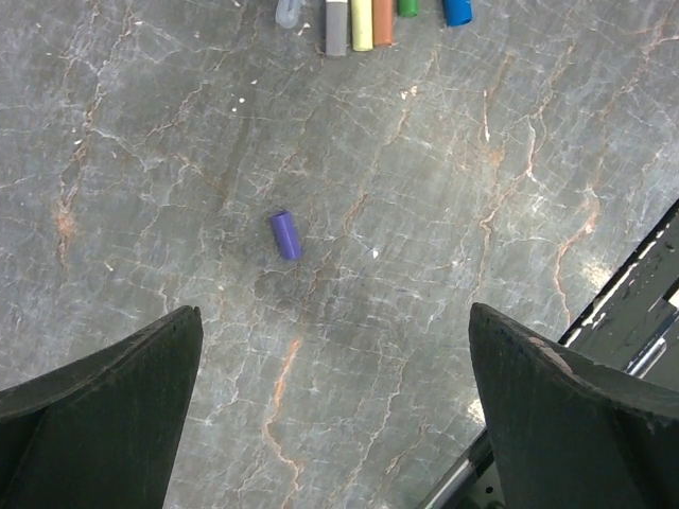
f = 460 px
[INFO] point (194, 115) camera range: 11 inches
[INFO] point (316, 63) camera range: 11 inches
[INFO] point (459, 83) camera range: 12 inches
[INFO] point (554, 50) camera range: 12 inches
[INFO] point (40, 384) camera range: 3 inches
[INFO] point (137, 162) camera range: 11 inches
